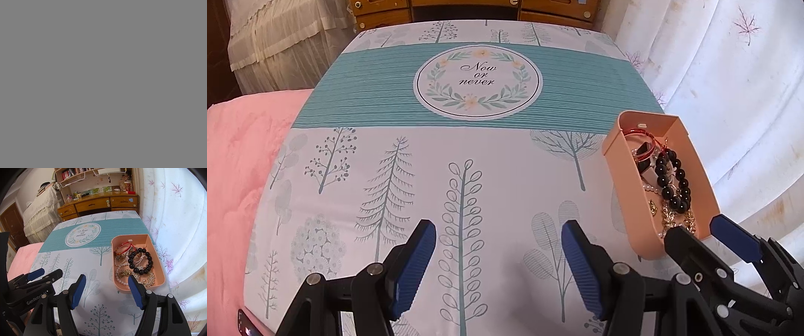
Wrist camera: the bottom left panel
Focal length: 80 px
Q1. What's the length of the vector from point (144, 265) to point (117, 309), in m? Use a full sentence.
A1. The actual distance between point (144, 265) and point (117, 309) is close to 0.154 m.

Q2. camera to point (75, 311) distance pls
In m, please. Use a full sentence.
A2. From the viewpoint of this photo, point (75, 311) is 0.175 m away.

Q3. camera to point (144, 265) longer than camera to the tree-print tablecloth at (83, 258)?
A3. No.

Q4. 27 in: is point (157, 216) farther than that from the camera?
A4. No.

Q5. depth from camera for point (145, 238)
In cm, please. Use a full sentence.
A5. The distance from the camera to point (145, 238) is 25.8 cm.

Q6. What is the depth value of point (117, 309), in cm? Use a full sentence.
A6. Measured from the camera, point (117, 309) is 16.8 cm away.

